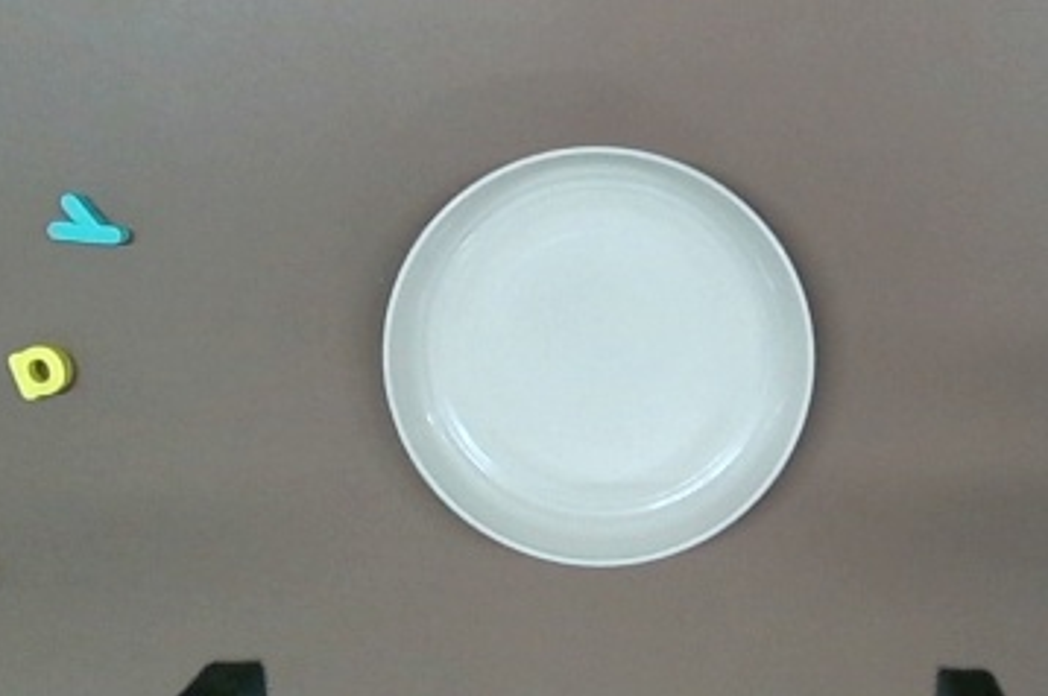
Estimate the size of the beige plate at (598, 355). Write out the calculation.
Real size: about 19.9 cm
Edges: (384, 356), (815, 356)
Size in pixels = 815 - 384 = 431 px
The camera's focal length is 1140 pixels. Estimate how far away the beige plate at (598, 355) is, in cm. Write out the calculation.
Distance = focal length * real size / size in pixels = 1140 * 19.9 / 431 = 52.6 cm
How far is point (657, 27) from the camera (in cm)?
52.2
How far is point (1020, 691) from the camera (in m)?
0.575
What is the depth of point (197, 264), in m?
0.541
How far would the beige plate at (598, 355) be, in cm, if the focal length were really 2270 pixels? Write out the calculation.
Distance = focal length * real size / size in pixels = 2270 * 19.9 / 431 = 104.8 cm
